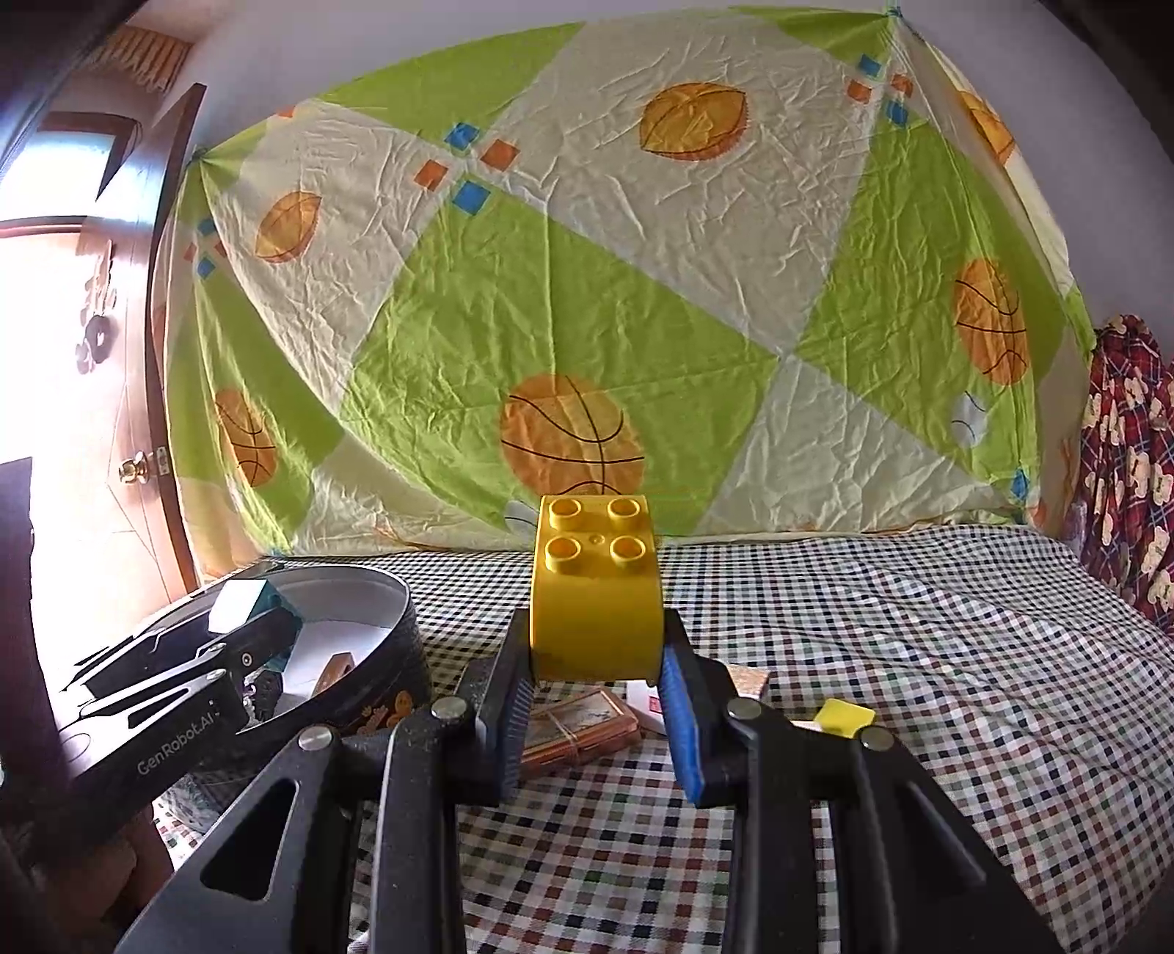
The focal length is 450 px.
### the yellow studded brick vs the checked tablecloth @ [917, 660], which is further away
The checked tablecloth is more distant.

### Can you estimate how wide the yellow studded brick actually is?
Probably around 1.2in.

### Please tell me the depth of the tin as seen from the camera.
Roughly 8.2in.

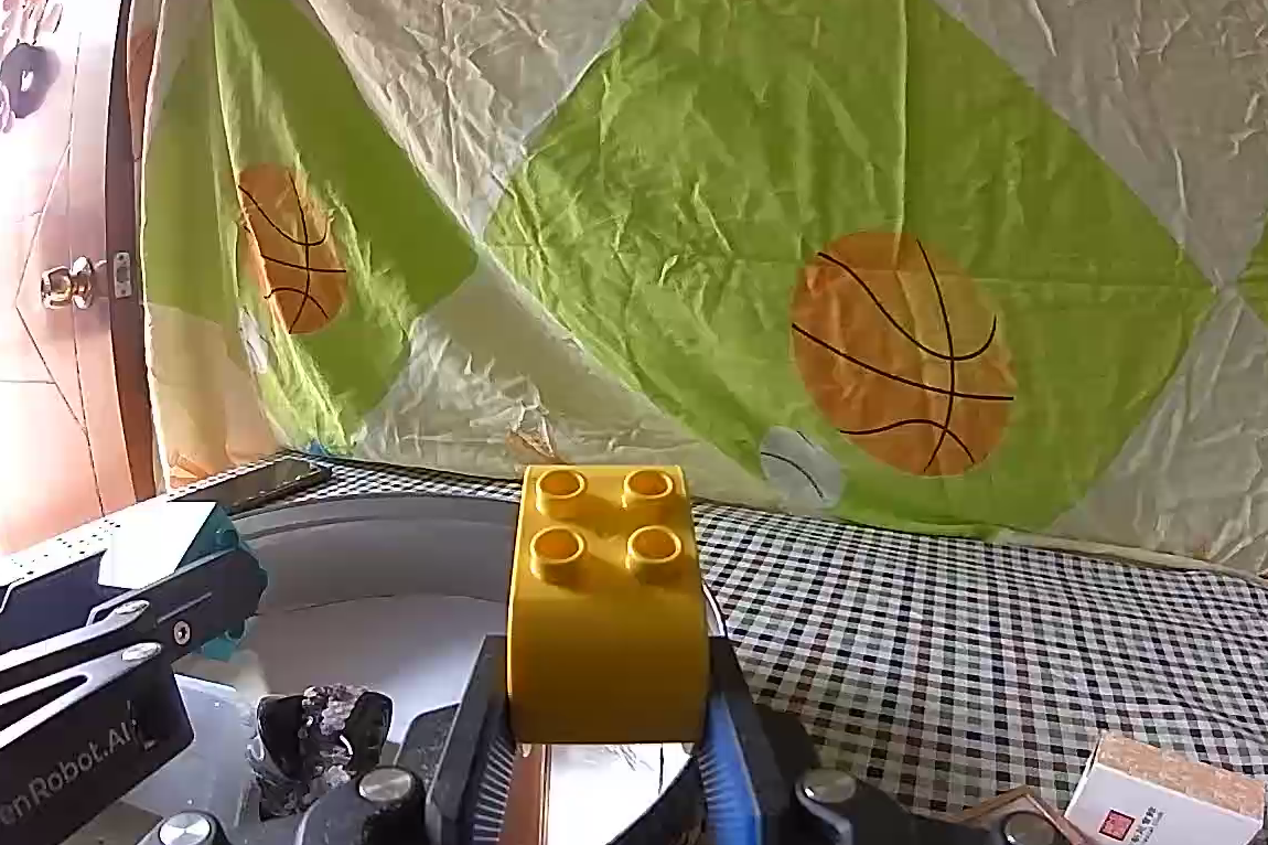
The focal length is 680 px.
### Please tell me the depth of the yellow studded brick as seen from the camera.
Roughly 4.2in.

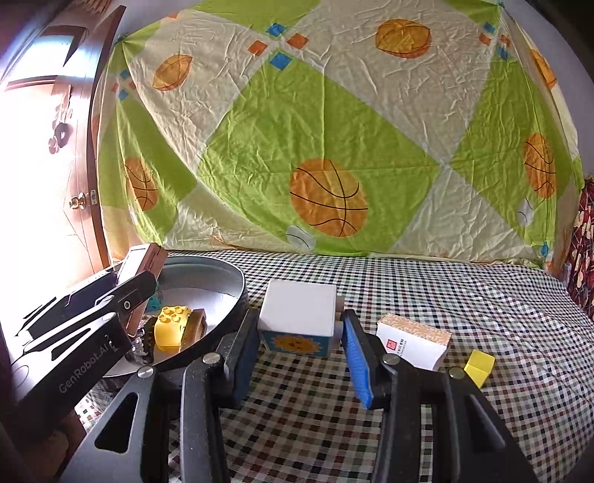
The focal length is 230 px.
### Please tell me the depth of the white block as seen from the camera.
Roughly 4.5in.

